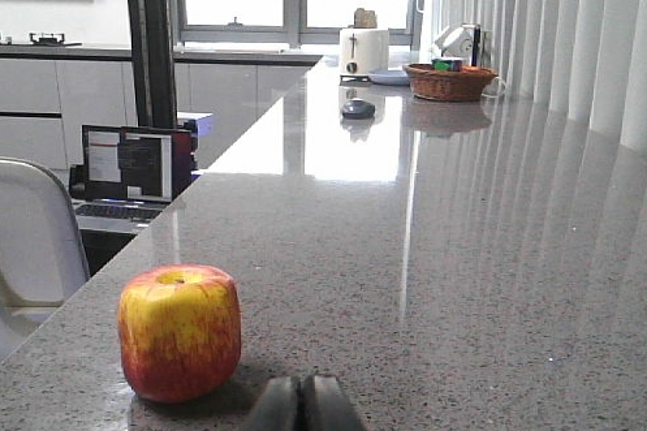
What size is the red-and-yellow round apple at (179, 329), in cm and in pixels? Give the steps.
Physical size ≈ 7.6 cm
Edges: (174, 264), (186, 400)
Size in the image = √((186 - 174)² + (400 - 264)²) = 137 px
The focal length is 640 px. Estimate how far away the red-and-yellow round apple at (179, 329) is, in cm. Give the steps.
Depth = focal length × physical size / size in the image = 640 × 7.6 / 137 = 35.5 cm
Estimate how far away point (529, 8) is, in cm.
177.6
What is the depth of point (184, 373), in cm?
32.9
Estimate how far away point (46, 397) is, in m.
0.35
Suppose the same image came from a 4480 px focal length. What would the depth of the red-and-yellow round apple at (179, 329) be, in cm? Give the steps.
Depth = focal length × physical size / size in the image = 4480 × 7.6 / 137 = 248.5 cm
